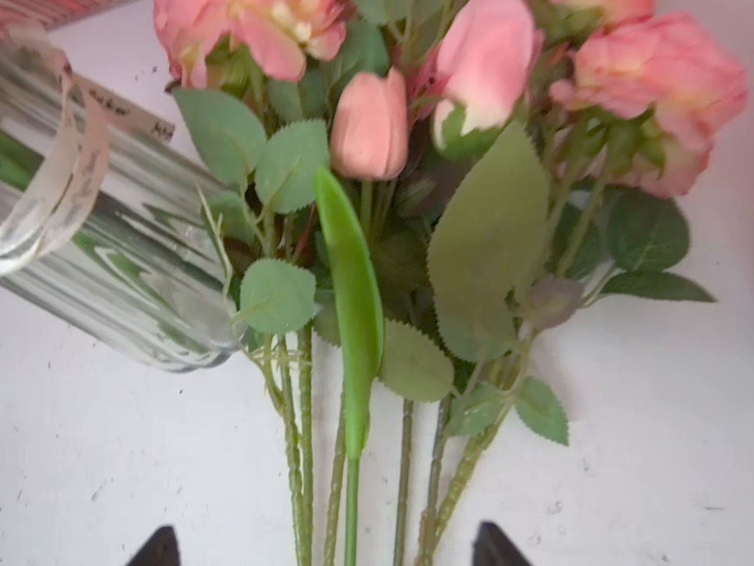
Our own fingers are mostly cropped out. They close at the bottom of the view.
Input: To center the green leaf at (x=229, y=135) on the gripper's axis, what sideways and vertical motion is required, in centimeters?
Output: left: 4.7, then up: 4.8
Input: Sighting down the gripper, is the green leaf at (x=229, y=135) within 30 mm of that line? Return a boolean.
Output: false
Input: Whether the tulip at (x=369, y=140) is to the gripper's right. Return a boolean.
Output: true
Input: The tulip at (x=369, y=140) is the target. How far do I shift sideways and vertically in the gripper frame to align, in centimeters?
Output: right: 1.5, then up: 4.9
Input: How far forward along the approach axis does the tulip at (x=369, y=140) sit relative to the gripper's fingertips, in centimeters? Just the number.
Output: 13.9
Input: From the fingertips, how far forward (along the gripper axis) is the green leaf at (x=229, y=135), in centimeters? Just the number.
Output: 15.4
